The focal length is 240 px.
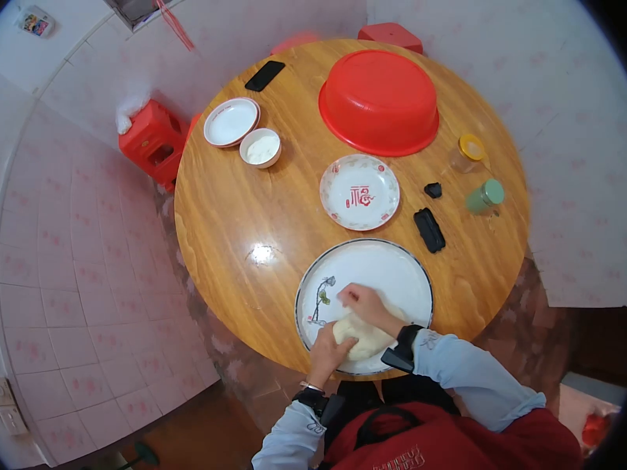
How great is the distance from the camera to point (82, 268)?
0.707 m

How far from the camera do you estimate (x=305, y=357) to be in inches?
22.52

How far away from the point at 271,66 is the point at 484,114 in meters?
0.848

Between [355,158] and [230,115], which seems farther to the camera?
[230,115]

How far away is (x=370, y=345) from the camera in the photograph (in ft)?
1.586

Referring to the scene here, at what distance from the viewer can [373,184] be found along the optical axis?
0.621 metres

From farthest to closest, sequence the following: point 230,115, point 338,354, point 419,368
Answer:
point 230,115 > point 338,354 > point 419,368

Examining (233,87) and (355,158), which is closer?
(355,158)

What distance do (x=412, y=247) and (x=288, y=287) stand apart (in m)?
0.339

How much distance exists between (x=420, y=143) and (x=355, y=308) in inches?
19.64

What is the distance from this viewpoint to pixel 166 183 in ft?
5.072

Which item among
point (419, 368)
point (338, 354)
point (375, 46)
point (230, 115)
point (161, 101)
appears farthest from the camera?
point (161, 101)

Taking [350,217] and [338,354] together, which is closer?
[338,354]

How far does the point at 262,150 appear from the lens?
635mm

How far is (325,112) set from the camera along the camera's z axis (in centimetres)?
66.1

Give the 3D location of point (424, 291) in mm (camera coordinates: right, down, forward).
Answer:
(276, 138, 539)

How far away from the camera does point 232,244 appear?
0.638 m

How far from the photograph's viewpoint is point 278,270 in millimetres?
614

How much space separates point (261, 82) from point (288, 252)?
0.610 meters

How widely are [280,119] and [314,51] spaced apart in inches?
15.29

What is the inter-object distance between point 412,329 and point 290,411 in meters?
0.274

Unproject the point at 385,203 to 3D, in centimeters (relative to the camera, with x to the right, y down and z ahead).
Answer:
(18.8, -8.1, 60.7)

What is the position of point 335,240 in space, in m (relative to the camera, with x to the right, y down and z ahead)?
(0.056, 0.014, 0.615)
